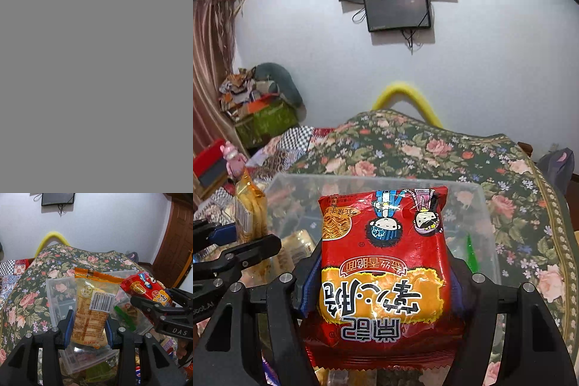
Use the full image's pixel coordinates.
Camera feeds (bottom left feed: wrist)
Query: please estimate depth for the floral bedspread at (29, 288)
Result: ~23.8 centimeters.
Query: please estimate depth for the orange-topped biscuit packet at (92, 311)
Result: ~9.0 centimeters.
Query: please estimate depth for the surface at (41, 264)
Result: ~32.5 centimeters.
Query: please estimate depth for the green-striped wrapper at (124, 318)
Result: ~20.9 centimeters.
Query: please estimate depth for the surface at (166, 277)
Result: ~152.4 centimeters.
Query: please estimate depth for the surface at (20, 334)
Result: ~12.8 centimeters.
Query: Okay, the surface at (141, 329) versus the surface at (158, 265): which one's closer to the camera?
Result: The surface at (141, 329).
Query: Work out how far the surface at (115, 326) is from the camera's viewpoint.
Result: ~8.4 centimeters.
